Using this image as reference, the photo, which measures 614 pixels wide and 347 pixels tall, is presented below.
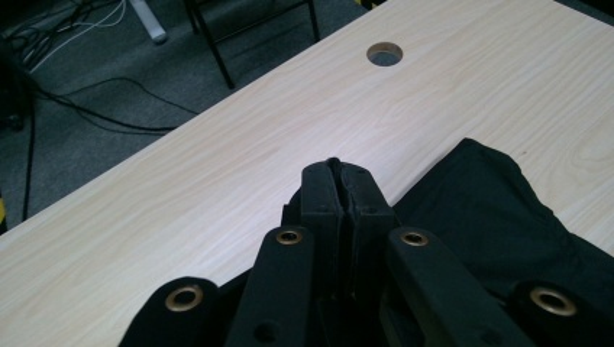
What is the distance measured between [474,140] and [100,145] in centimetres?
134.6

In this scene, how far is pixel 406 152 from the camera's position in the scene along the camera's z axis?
1.188ft

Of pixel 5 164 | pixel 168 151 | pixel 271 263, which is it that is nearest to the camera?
pixel 271 263

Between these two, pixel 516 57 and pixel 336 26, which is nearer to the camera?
pixel 516 57

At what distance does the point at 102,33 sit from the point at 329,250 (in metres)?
1.960

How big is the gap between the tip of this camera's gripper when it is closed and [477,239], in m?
0.253

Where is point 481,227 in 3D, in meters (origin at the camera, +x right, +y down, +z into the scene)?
(0.173, 0.053, 0.309)

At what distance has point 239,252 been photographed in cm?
32.6

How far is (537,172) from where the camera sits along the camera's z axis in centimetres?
33.4

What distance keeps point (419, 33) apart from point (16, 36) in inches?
82.36

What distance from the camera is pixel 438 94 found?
397 millimetres

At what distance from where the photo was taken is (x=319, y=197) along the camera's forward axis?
0.295 ft

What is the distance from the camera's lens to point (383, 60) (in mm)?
439

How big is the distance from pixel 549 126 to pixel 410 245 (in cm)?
39.2

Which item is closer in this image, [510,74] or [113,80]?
[510,74]

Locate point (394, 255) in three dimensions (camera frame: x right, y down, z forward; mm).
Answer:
(20, 18, 70)

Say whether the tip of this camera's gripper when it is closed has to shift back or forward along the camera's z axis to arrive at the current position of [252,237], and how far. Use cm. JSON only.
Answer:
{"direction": "forward", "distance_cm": 21.9}

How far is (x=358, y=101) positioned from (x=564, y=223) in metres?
0.254

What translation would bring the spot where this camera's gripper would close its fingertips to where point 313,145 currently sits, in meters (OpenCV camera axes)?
(-0.002, -0.042, 0.266)

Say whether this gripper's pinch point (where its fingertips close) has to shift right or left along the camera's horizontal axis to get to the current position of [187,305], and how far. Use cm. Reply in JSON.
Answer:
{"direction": "left", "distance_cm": 3.2}

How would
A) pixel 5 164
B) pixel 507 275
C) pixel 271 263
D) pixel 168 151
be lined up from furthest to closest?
1. pixel 5 164
2. pixel 168 151
3. pixel 507 275
4. pixel 271 263

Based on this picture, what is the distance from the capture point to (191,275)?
0.320 meters

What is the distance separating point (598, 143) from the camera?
13.50 inches

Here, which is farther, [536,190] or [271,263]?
[536,190]

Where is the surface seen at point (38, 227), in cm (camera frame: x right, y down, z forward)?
(-31.5, 6.3, 36.6)

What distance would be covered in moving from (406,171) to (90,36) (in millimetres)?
1848

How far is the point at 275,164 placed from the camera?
1.222 ft
